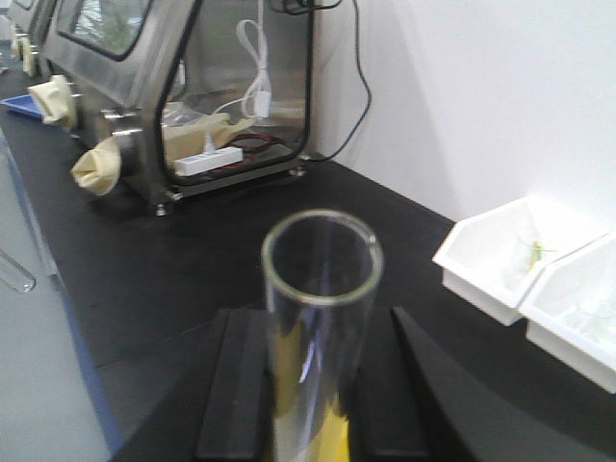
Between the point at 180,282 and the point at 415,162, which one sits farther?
the point at 415,162

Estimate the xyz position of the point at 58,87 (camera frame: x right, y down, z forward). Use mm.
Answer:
(-648, -334, 1240)

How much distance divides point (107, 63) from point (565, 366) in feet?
3.196

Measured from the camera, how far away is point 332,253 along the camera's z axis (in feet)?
0.328

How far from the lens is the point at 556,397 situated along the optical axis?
0.609 m

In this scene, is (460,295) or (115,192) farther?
(115,192)

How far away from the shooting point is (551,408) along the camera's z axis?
23.38 inches

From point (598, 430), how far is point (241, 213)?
72.8 centimetres

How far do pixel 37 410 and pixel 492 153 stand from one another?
58.07 inches

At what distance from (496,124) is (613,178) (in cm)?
22.2

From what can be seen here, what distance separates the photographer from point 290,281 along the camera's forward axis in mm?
89

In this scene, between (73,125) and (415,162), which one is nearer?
(415,162)

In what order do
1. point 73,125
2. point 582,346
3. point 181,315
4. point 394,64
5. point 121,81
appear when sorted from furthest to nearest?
1. point 73,125
2. point 394,64
3. point 121,81
4. point 181,315
5. point 582,346

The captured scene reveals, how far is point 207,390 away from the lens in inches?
3.44

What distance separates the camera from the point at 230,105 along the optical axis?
3.694ft

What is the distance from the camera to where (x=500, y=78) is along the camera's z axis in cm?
86.3

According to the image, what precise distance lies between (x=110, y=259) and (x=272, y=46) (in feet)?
1.859

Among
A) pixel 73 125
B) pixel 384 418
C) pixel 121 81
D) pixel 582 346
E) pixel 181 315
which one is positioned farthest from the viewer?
pixel 73 125

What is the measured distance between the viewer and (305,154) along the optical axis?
120.6 centimetres

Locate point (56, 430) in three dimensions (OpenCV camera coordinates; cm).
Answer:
(-73.1, 62.8, 138.8)

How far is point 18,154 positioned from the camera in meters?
1.302

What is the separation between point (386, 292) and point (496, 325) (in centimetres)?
17.5

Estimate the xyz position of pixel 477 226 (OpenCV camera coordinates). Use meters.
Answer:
(0.287, 0.019, 0.800)
